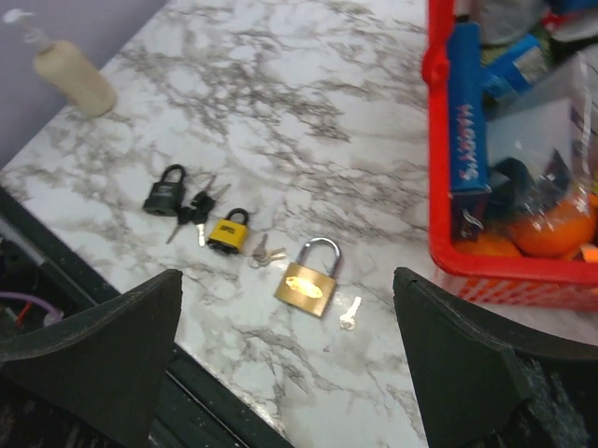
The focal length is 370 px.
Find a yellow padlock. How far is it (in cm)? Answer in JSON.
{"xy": [227, 238], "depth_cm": 49.9}
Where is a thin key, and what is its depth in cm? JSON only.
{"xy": [185, 214], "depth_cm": 55.3}
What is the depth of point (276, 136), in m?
0.588
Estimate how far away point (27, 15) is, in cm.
54.0
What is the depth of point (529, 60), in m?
0.374
